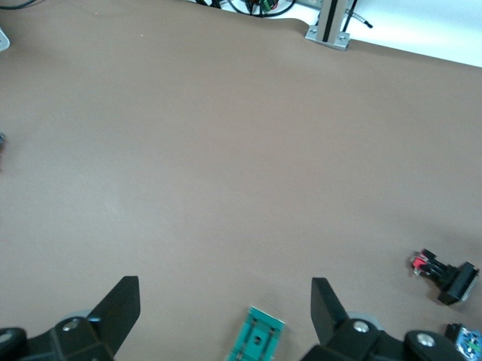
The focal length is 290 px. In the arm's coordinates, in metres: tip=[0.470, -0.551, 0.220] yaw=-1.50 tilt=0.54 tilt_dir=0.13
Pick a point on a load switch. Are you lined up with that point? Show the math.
Load switch: at (257, 340)
Where the gripper would land: (243, 310)
Offset right in the image ≈ 0.018 m
Offset up in the image ≈ -0.031 m
Image right, in the arm's axes = (cos(yaw), sin(yaw)) = (cos(-1.50), sin(-1.50)) = (0.071, -0.997)
Image up, in the arm's axes = (-sin(yaw), cos(yaw)) = (0.997, 0.071)
Move = offset right × image right + offset up × image up = 0.018 × (0.071, -0.997) + (-0.031) × (0.997, 0.071) = (-0.030, -0.020) m
Goal = tip + move = (0.470, -0.551) + (-0.030, -0.020) = (0.440, -0.571) m
Length of the move = √((-0.030)² + (-0.020)²) = 0.036 m
Lined up (within 0.02 m)? 0.036 ≥ 0.02, so no
